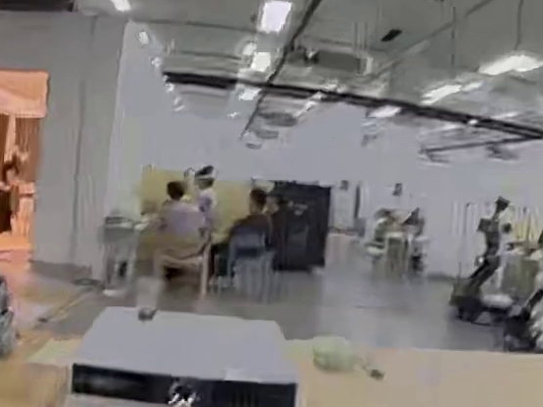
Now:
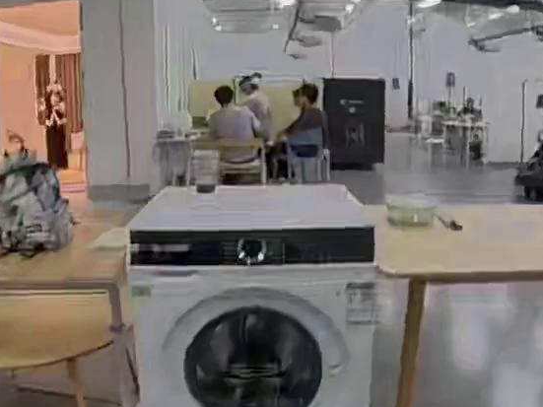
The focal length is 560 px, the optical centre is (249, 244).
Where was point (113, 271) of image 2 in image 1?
[51, 390]
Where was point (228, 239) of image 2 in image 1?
[162, 382]
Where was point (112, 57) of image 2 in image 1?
[71, 134]
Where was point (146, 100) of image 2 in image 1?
[98, 178]
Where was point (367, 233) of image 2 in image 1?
[290, 388]
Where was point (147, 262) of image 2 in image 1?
[85, 392]
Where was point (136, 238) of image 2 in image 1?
[78, 370]
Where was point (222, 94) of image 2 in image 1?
[174, 188]
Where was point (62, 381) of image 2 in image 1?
out of view
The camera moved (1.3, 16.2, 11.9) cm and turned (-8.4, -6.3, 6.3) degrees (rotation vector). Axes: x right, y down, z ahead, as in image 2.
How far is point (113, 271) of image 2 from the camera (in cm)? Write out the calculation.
In image 1: (51, 390)
Lens distortion: too large to triangulate
Depth ≈ 136.0 cm
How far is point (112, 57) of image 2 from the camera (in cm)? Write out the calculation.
In image 1: (71, 134)
Lens distortion: too large to triangulate
Depth ≈ 601.7 cm
